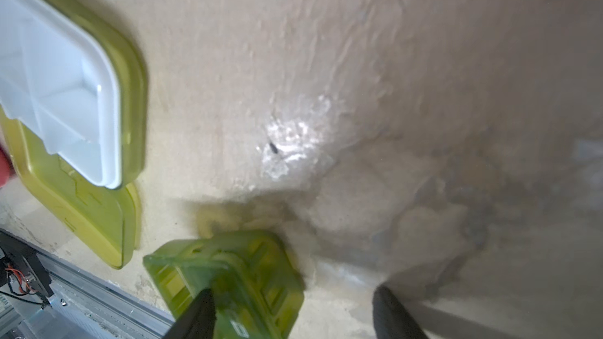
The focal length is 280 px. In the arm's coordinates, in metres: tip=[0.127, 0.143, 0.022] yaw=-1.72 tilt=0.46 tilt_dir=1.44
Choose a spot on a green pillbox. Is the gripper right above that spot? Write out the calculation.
Green pillbox: pixel (243, 287)
Spot straight below the gripper: (314, 273)
Gap right in the picture ~ -0.017 m
Gap up in the picture ~ 0.008 m, after correcting for the viewing angle (in raw pixels, the point is below the landing spot)
Picture right, in the arm's axes = (cos(yaw), sin(yaw)) = (cos(-1.72), sin(-1.72)) = (-0.149, -0.989)
Picture up, in the arm's axes = (-sin(yaw), cos(yaw)) = (0.989, -0.149)
Move = gap right * picture right + gap up * picture up = -0.017 * (-0.149, -0.989) + 0.008 * (0.989, -0.149) = (0.010, 0.016) m
New position = tip + move = (0.127, 0.143) + (0.010, 0.016) = (0.137, 0.159) m
Distance to move = sqrt(0.010**2 + 0.016**2) = 0.019 m
Lined up (within 0.02 m)? 0.019 < 0.02, so yes
